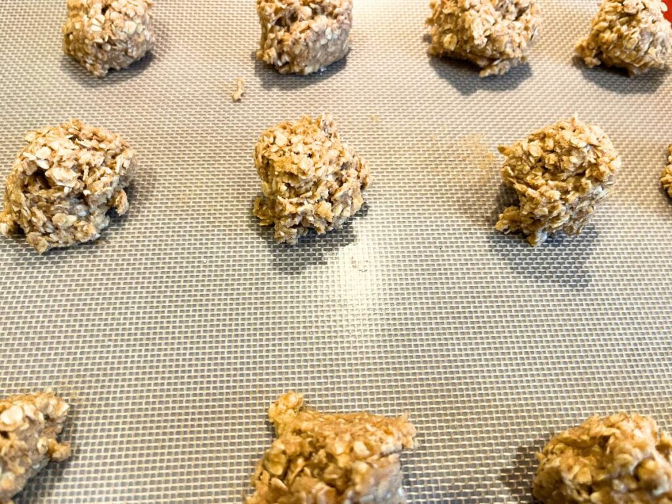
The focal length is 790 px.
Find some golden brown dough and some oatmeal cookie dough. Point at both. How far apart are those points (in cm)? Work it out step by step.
Golden brown dough: pixel (307, 178), depth ≈ 23.5 cm
Oatmeal cookie dough: pixel (557, 179), depth ≈ 24.2 cm
Difference in the image plane ≈ 7.6 cm
Depth difference = 24.2 - 23.5 = 0.7 cm
Distance = sqrt(difference in the image plane^2 + depth difference^2) = sqrt(7.6^2 + 0.7^2) = 7.6 cm
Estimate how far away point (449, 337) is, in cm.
23.7
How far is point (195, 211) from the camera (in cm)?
25.5
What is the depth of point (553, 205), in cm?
24.1
